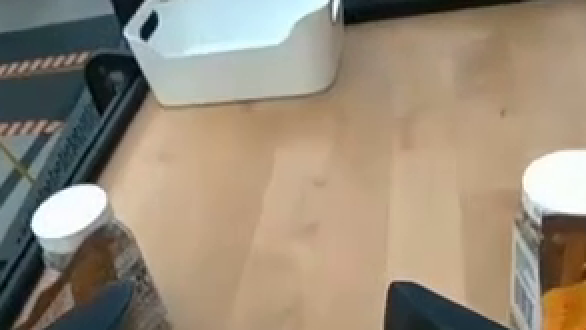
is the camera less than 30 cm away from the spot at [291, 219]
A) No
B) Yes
A
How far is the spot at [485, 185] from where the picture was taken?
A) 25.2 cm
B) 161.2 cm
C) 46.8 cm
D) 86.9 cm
C
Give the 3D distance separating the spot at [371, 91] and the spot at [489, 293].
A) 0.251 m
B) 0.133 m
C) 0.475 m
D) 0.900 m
A
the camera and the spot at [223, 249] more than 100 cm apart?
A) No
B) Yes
A
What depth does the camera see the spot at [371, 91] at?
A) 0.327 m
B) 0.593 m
B
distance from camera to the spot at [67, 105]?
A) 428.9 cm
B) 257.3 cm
B
